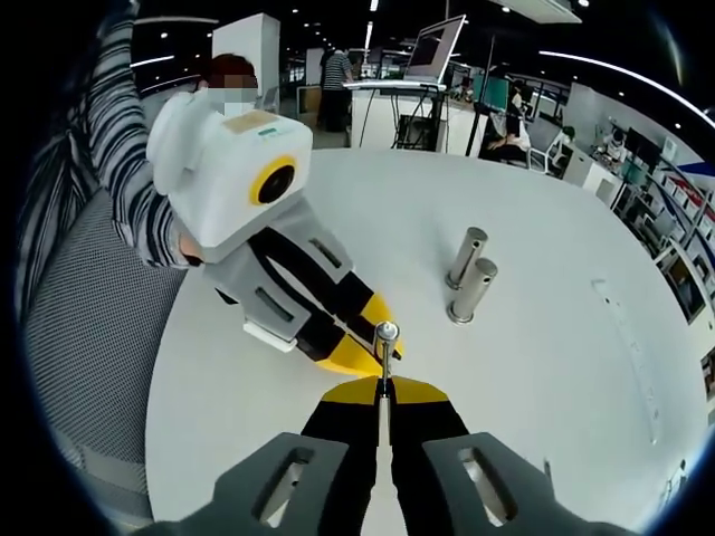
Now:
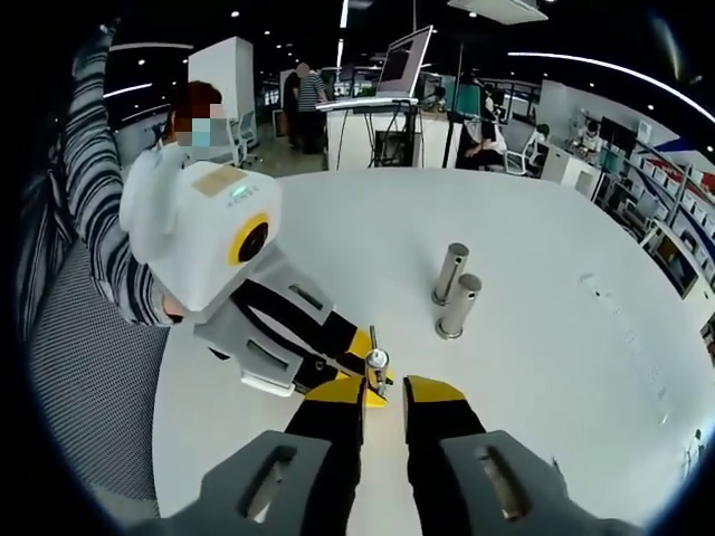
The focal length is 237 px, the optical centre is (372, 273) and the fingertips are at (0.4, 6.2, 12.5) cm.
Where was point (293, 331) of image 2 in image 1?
[306, 285]
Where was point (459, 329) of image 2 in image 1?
[470, 315]
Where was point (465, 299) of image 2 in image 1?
[479, 283]
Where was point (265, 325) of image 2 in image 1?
[278, 274]
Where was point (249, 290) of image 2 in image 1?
[268, 239]
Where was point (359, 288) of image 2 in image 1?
[376, 259]
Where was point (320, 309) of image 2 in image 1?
[337, 268]
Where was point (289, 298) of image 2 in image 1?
[308, 252]
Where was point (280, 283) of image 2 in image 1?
[301, 235]
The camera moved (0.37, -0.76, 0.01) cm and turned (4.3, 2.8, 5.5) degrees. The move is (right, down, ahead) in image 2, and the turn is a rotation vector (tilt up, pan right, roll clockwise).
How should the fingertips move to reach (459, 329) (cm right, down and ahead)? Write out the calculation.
In image 1: (470, 315)
Lens distortion: small
Corrected for the turn = (470, 315) rotated by (-4.3, -2.8, -5.5) degrees = (462, 324)
Disparity in y = 324 - 329 = -5 px, too small to triangulate
Depth by eye ≈ 20.3 cm
Right of the camera ≈ 8.0 cm
Down from the camera ≈ 5.2 cm
From the fingertips = (right, down, depth) - fingertips = (8.0, 5.2, 20.3) - (0.4, 6.2, 12.5) = (7.6, -1.0, 7.8) cm
Between the fingers? no
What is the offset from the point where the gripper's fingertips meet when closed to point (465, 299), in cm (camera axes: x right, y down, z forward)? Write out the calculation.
In image 1: (479, 283)
Lens distortion: small
Corrected for the turn = (479, 283) rotated by (-4.3, -2.8, -5.5) degrees = (467, 291)
Disparity in y = 291 - 299 = -8 px, too small to triangulate
Depth by eye ≈ 17.3 cm
Right of the camera ≈ 7.2 cm
Down from the camera ≈ 2.0 cm
From the fingertips = (right, down, depth) - fingertips = (7.2, 2.0, 17.3) - (0.4, 6.2, 12.5) = (6.8, -4.2, 4.8) cm
Between the fingers? no
